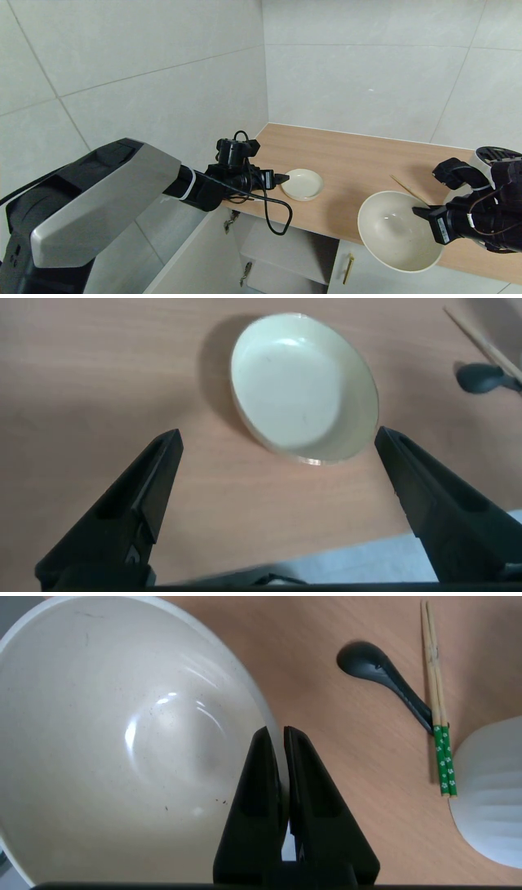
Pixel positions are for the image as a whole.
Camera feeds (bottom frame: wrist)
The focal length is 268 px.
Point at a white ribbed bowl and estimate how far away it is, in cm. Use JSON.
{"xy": [493, 799], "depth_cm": 22.4}
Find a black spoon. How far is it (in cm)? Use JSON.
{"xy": [383, 670], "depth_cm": 26.8}
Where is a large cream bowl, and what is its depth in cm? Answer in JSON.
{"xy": [122, 736], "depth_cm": 16.4}
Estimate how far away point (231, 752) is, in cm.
16.0
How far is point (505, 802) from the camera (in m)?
0.215
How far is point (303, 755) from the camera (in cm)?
9.8
